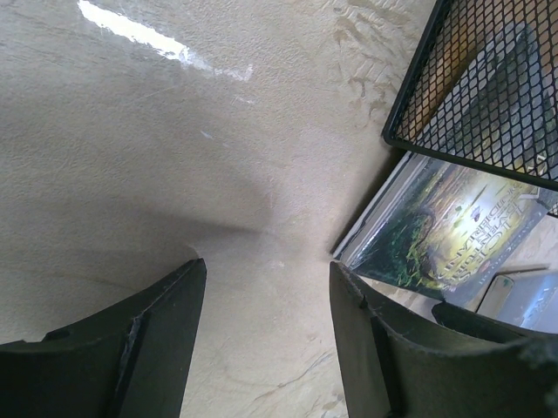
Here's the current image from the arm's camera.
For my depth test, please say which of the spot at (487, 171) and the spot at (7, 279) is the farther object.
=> spot at (487, 171)
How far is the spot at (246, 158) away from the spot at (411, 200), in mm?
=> 99
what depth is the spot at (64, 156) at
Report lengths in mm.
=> 106
